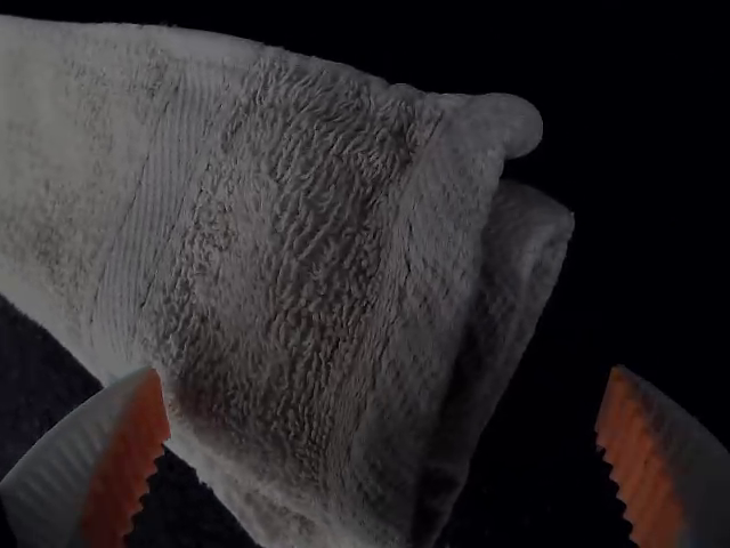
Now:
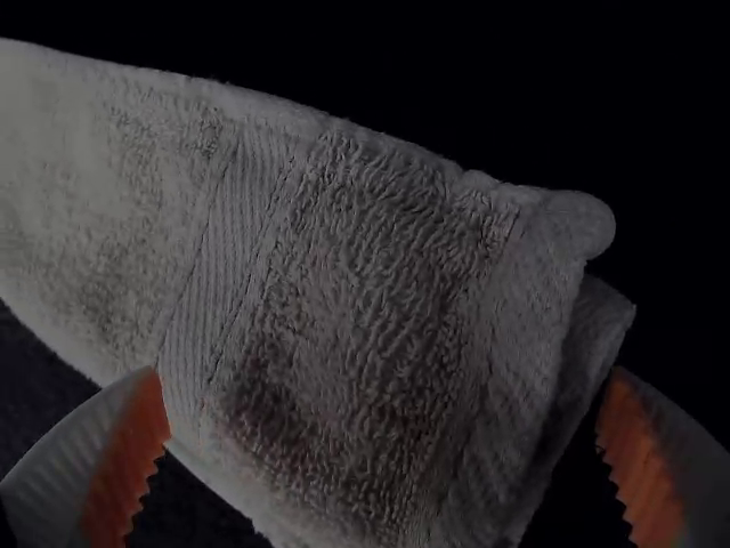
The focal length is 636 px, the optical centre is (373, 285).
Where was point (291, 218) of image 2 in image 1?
[222, 140]
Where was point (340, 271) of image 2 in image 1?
[261, 180]
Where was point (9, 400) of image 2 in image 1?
out of view
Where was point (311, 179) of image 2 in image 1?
[243, 103]
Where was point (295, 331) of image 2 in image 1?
[222, 249]
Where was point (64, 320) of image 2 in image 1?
[20, 267]
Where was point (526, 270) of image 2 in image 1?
[443, 164]
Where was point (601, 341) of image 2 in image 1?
[530, 243]
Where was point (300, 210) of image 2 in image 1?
[231, 132]
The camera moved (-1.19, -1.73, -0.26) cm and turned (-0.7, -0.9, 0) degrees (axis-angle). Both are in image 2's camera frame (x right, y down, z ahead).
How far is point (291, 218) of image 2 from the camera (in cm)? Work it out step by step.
In image 1: (222, 140)
Lens distortion: too large to triangulate
Depth by eye ~ 12.3 cm
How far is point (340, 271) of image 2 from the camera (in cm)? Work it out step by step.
In image 1: (261, 180)
Lens distortion: small
With the camera's turn undone = (261, 180) rotated by (0.7, 0.9, 0) degrees = (271, 172)
Parallax in y = 172 - 271 = -99 px
Pixels from centre = 172 - 285 = -113 px
Depth = (focal length * move down - pixels from centre * move ahead) / parallax = (636 * (-1.73) - (-113) * (-0.26)) / (-99) = (-1100.28 - 29.38) / (-99) = -1129.66 / (-99) = 11.4 cm
